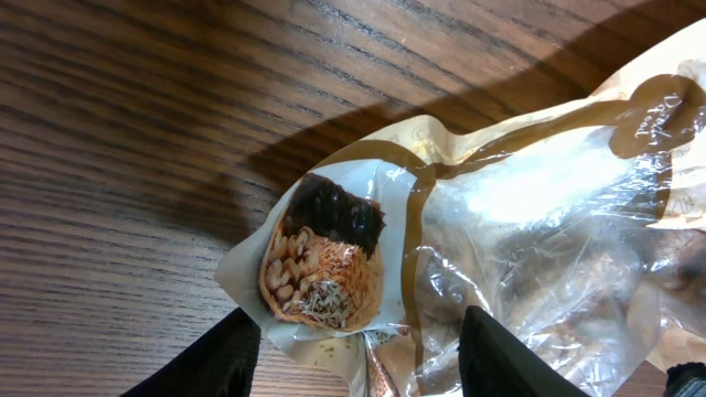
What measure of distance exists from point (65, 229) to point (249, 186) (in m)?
0.05

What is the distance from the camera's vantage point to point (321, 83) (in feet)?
0.29

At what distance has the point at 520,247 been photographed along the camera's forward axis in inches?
4.46

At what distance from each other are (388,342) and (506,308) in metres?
0.04

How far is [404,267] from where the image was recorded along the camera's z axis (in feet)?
0.30

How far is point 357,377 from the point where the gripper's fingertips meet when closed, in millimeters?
17

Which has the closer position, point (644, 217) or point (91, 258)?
point (91, 258)

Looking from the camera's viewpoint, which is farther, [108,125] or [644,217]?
[644,217]

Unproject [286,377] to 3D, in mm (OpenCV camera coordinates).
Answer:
(-26, 68, 136)

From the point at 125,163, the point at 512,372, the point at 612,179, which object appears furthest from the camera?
the point at 612,179

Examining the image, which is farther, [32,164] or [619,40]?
[619,40]

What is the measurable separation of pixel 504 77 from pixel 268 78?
0.06m

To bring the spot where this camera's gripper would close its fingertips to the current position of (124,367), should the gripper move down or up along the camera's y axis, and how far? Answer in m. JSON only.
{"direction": "down", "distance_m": 0.021}

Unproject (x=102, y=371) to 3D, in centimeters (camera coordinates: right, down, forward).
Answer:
(-8.1, 5.5, 11.4)

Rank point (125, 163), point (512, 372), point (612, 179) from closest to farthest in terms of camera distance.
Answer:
point (512, 372), point (125, 163), point (612, 179)

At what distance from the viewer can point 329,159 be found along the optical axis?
8.2cm

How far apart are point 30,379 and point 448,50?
15.6 cm

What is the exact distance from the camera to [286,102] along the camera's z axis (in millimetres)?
88

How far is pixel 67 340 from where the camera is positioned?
0.345 ft

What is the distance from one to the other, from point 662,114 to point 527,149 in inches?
1.84

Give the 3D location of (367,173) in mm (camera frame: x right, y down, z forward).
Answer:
(3, -6, 83)

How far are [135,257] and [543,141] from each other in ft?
0.39

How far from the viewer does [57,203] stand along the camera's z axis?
0.284ft

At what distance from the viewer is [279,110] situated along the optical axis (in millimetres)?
89

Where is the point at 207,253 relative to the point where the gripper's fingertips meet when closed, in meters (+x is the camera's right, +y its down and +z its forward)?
(-0.041, -0.018, 0.008)

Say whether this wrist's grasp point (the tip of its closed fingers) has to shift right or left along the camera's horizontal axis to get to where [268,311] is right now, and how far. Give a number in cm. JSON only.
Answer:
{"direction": "left", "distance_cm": 1.8}

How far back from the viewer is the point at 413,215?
0.300 feet
